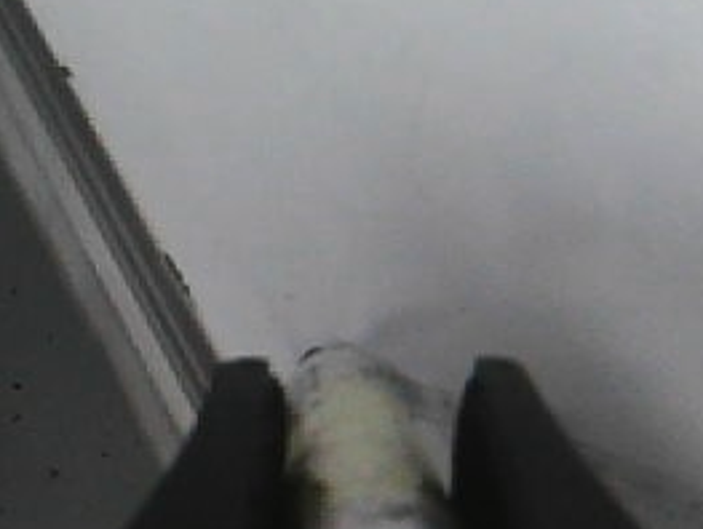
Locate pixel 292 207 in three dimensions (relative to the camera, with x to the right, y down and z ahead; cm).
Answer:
(-0.8, -0.7, 16.9)

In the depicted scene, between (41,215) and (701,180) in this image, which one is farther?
(41,215)

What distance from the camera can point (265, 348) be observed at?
17.8cm

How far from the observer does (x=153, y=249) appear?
0.617 ft

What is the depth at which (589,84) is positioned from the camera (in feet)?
0.446

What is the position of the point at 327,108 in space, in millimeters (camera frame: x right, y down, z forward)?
(-3, -19, 161)

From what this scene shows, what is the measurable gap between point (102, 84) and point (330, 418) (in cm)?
9.8

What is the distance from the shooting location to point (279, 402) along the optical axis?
109 mm

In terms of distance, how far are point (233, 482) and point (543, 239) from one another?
61mm

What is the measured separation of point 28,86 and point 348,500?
12.5 cm

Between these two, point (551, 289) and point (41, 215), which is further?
point (41, 215)

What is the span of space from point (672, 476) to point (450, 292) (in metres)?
0.032

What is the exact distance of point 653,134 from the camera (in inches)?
5.21

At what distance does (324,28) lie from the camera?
0.158 meters

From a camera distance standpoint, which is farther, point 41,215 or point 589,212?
point 41,215

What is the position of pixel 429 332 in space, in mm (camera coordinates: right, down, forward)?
(9, 8, 158)

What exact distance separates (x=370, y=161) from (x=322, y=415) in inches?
2.25

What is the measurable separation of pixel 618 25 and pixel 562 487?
0.057m

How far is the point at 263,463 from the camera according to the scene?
0.097 meters

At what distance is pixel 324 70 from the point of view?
0.524ft

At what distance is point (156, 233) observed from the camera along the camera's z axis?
0.188 m
